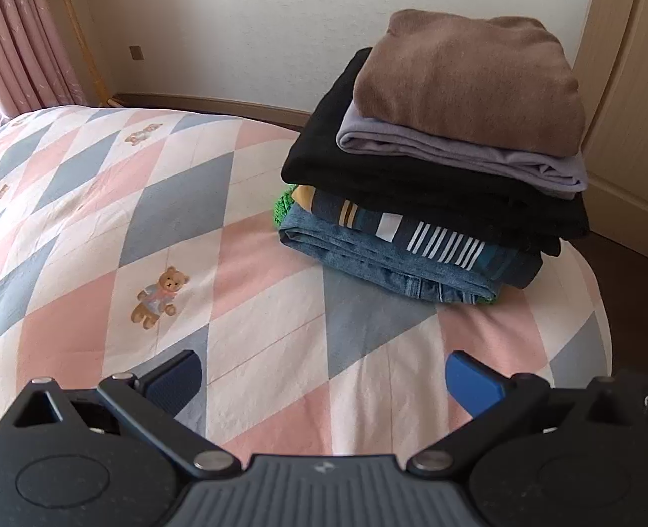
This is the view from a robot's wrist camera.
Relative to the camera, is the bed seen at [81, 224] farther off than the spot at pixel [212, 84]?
no
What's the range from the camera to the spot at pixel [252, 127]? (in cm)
59.6 centimeters
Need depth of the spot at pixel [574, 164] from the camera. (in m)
0.252 meters
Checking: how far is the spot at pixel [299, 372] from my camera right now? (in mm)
353 millimeters
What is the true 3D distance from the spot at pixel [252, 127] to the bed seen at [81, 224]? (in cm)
31.9 centimeters
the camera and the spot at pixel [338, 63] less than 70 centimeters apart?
no
